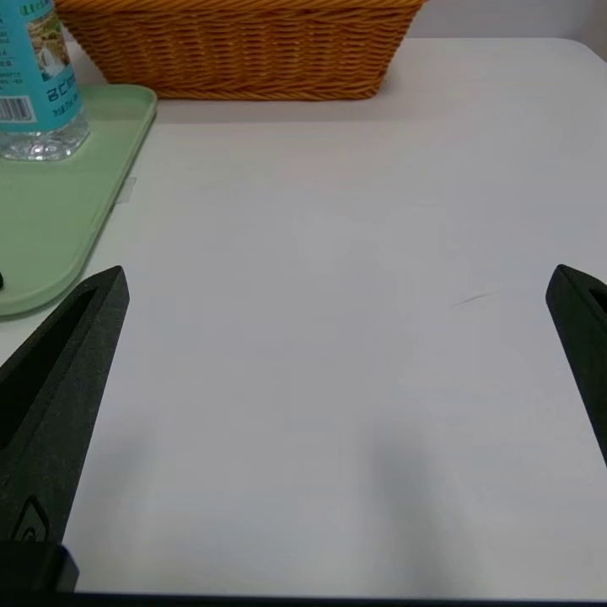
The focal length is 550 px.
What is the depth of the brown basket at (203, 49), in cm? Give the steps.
Physical size ≈ 23.7 cm
Edge pixels: (85, 50), (395, 50)
Apparent size = 395 − 85 = 310 px
Distance from the camera = focal length × physical size ÷ apparent size = 550 × 23.7 ÷ 310 = 42.0 cm
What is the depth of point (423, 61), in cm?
49.5
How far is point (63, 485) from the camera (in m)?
0.085
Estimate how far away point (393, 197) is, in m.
0.332
